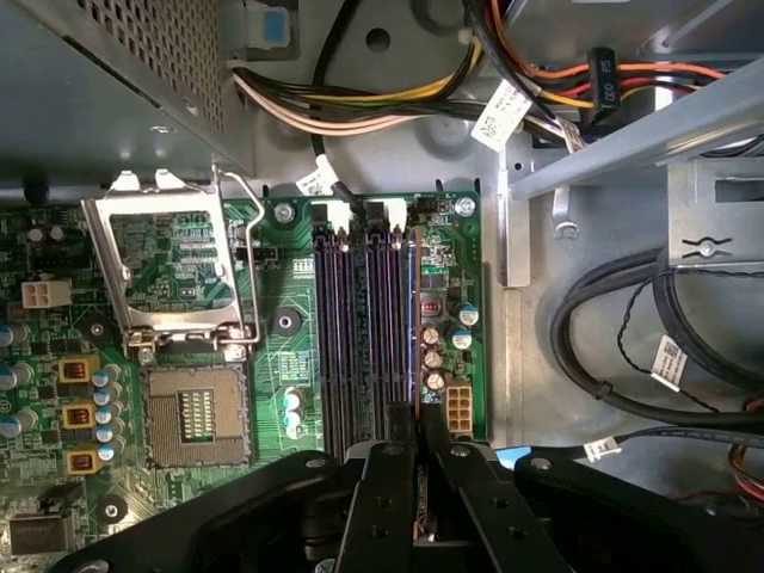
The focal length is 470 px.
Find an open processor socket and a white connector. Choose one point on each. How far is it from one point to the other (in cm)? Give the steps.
Open processor socket: pixel (192, 418), depth ≈ 19.0 cm
White connector: pixel (460, 413), depth ≈ 18.5 cm
Gap across the image ≈ 10.7 cm
Depth gap = 19.0 − 18.5 = 0.5 cm
Straight-line distance = √(gap across the image² + depth gap²) = √(10.7² + 0.5²) = 10.7 cm
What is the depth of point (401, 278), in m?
0.184
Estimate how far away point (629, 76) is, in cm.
17.1
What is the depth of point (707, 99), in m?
0.081
